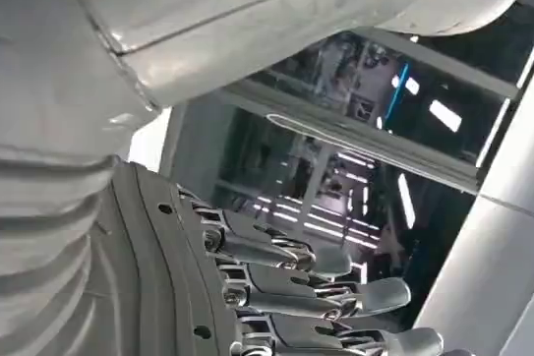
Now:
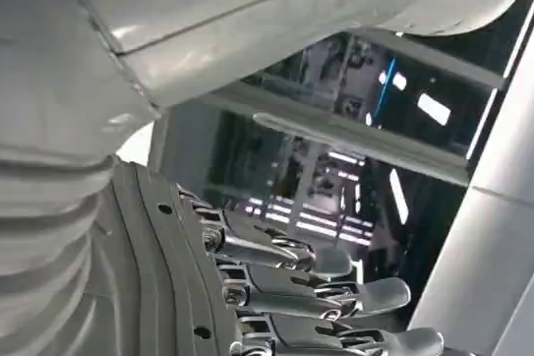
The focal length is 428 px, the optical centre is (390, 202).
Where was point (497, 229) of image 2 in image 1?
[503, 239]
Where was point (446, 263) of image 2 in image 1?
[452, 271]
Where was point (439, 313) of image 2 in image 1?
[441, 321]
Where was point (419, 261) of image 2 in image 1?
[424, 267]
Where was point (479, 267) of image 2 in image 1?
[484, 276]
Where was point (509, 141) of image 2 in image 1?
[520, 151]
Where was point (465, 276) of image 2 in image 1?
[470, 285]
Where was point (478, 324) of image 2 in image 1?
[480, 333]
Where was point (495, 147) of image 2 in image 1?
[505, 156]
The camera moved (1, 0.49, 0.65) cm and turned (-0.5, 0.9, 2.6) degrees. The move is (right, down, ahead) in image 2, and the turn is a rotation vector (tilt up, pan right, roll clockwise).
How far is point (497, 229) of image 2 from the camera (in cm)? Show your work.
In image 1: (503, 239)
Lens distortion: small
Corrected for the turn = (503, 239) rotated by (0.5, -0.9, -2.6) degrees = (497, 230)
Shift in y = 230 - 229 = 1 px, too small to triangulate
Estimated depth ≈ 283.8 cm
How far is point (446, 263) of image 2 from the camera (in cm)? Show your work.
In image 1: (452, 271)
Lens distortion: small
Corrected for the turn = (452, 271) rotated by (0.5, -0.9, -2.6) degrees = (448, 264)
Shift in x = 448 - 446 = 2 px, too small to triangulate
Estimated depth ≈ 287.3 cm
